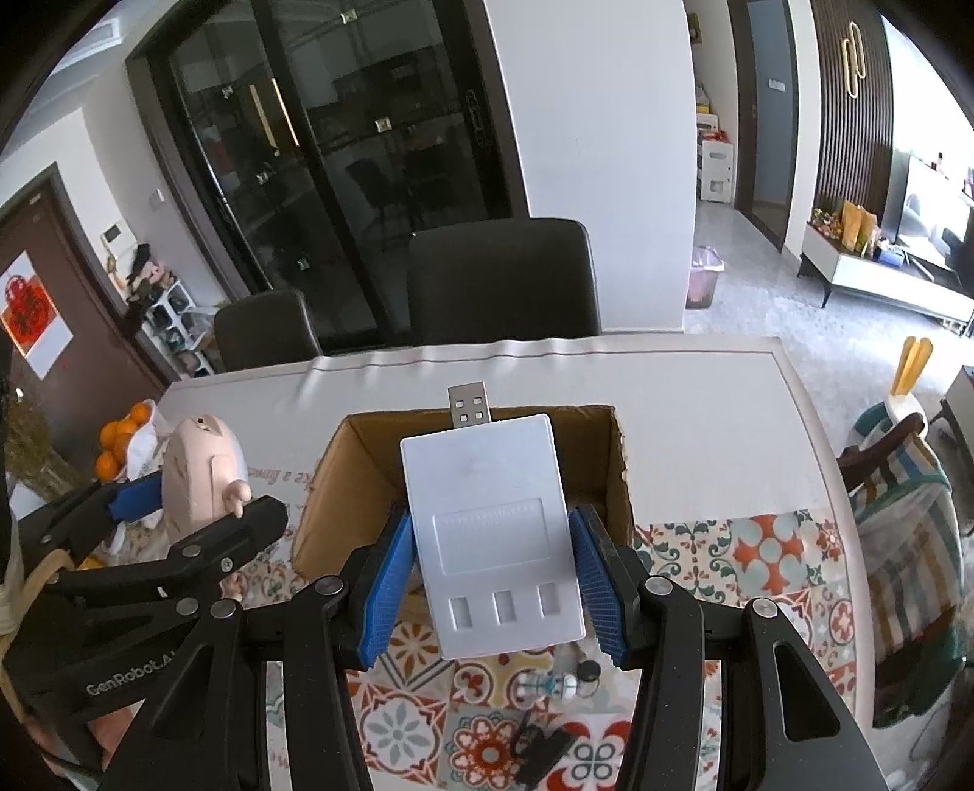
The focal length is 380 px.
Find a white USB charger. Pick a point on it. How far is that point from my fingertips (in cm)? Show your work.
Where the fingertips would meet: at (495, 522), depth ~ 12.9 cm
White USB charger: at (494, 536), depth ~ 10.6 cm
Ahead = object depth - fingertip depth = 10.6 - 12.9 = -2.3 cm
Right of the fingertips ~ -0.1 cm
Down from the fingertips ~ -0.2 cm
Straight-line distance = sqrt(ahead**2 + right**2 + down**2) = sqrt((-2.3)**2 + (-0.1)**2 + (-0.2)**2) = 2.3 cm
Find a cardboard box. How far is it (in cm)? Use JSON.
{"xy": [348, 487], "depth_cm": 30.6}
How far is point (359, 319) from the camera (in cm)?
172.6
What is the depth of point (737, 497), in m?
0.331
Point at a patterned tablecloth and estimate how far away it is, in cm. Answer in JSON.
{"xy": [761, 548], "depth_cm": 29.0}
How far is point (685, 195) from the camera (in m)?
0.962
